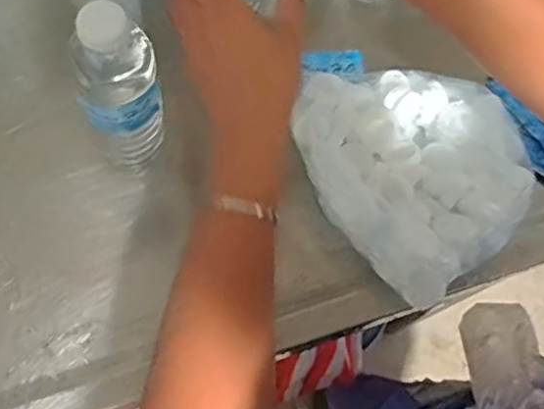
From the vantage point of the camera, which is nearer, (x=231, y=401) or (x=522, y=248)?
(x=231, y=401)

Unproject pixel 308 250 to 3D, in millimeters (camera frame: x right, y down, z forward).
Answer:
(31, 39, 569)

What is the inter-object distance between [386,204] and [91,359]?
0.26m

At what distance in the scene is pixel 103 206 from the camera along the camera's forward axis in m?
0.54

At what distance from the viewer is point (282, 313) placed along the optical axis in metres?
0.54

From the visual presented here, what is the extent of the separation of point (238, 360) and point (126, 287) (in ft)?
0.66

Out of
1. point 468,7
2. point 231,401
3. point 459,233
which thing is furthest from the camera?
point 459,233

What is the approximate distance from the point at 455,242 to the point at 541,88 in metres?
0.15

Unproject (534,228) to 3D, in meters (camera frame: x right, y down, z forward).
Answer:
(0.219, 0.017, 0.559)

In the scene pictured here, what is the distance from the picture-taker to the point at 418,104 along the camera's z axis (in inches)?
21.42

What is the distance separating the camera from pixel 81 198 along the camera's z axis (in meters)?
0.54

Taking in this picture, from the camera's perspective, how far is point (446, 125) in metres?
0.53

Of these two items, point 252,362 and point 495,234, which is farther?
point 495,234

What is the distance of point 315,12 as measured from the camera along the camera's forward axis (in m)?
0.64

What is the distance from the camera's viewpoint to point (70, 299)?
0.52 meters

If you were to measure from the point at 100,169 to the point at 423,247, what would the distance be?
0.28m

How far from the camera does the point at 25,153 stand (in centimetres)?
54.2

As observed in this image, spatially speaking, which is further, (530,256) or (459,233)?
(530,256)

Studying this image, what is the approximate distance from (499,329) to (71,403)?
1.049 ft

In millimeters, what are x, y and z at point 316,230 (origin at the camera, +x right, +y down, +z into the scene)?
(38, 21, 575)

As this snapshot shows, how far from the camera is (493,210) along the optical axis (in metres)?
0.51

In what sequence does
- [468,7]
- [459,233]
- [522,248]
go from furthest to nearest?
1. [522,248]
2. [459,233]
3. [468,7]

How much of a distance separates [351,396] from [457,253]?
1.752 ft
